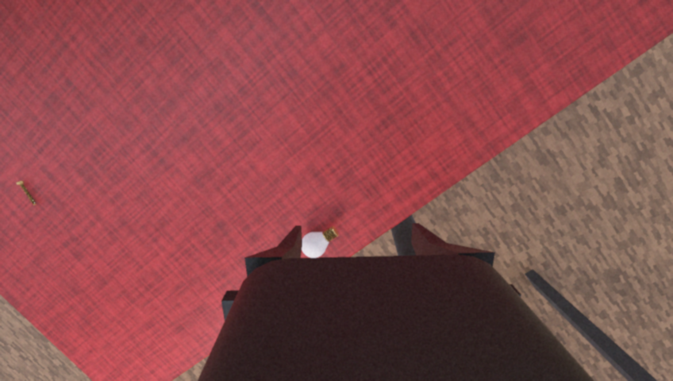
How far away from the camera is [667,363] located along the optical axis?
142.1 centimetres

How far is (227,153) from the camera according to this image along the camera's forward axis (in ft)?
1.196

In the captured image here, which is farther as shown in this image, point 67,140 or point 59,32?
point 67,140

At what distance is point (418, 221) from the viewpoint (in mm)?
1346

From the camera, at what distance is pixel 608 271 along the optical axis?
133.8cm

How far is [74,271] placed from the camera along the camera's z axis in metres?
0.418

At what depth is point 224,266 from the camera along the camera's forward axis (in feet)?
1.312

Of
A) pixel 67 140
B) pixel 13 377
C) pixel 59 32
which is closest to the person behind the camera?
pixel 59 32

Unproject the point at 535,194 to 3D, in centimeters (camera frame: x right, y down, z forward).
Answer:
(81.9, 1.8, 128.4)

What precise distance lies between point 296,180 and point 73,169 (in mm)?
277

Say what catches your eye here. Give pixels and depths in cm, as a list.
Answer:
- bolt [26, 191]: 39.1 cm
- bulb [317, 242]: 35.5 cm

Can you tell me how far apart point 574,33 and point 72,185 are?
590 millimetres

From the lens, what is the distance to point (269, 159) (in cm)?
36.3

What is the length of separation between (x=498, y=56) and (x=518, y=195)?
45.07 inches

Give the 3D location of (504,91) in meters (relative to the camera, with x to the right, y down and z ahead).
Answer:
(0.176, -0.104, 0.327)

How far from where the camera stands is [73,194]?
15.41 inches

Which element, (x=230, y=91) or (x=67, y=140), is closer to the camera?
(x=230, y=91)

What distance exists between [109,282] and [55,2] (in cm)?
33.6
